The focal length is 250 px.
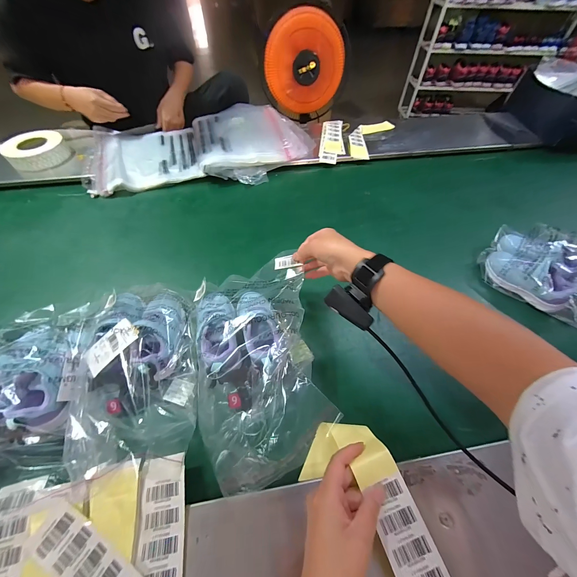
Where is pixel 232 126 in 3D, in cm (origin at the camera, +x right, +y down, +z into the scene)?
(-16.9, -49.0, 75.8)

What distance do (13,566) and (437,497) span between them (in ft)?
1.807

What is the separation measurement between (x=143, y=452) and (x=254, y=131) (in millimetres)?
807

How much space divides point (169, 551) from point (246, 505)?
267mm

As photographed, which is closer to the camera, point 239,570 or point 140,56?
point 239,570

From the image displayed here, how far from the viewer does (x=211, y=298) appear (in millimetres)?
449

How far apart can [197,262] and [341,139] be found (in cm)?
62.3

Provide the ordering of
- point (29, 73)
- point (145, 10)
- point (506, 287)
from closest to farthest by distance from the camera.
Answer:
point (506, 287)
point (29, 73)
point (145, 10)

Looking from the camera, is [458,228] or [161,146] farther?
[161,146]

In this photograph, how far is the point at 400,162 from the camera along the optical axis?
77.6 cm

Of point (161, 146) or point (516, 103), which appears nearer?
point (161, 146)

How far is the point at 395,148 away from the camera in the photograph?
80.1cm

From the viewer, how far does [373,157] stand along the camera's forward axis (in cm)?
79.7

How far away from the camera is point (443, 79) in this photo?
6.228ft

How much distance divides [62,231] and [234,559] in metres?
0.804

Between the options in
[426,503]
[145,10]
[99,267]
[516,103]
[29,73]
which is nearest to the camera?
[426,503]

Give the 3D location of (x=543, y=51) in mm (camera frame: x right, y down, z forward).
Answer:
(1694, -1573, 1660)

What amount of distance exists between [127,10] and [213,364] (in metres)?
1.088

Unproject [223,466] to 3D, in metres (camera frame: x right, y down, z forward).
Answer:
(-0.087, 0.237, 0.332)

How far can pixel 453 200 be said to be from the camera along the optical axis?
654mm

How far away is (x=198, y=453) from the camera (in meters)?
0.359

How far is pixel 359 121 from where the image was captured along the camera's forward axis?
6.932 feet

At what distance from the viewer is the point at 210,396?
39.3 cm
